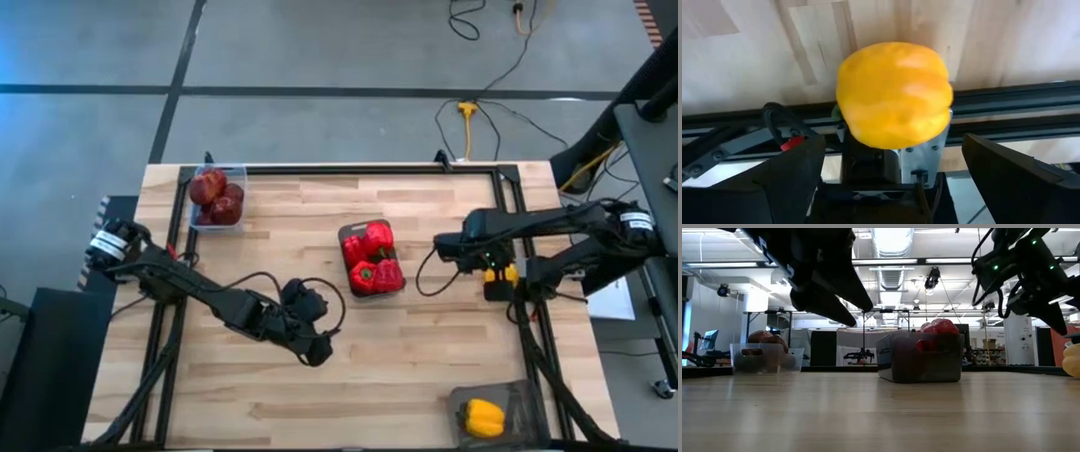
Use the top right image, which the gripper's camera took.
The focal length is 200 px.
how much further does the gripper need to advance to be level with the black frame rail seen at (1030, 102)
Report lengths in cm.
9.8 cm

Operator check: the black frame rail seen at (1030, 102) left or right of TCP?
right

